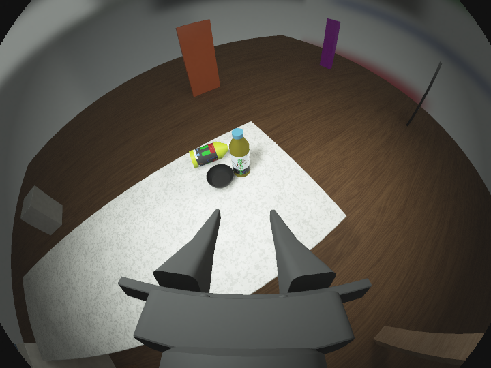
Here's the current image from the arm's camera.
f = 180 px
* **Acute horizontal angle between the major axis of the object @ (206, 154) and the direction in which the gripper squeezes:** 22°
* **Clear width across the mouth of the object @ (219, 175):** 83 mm
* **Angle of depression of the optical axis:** 59°
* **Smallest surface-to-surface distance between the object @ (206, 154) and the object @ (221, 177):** 27 mm
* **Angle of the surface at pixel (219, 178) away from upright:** 90°
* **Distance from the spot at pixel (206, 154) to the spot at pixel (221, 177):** 90 mm
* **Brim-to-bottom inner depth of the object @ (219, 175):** 24 mm
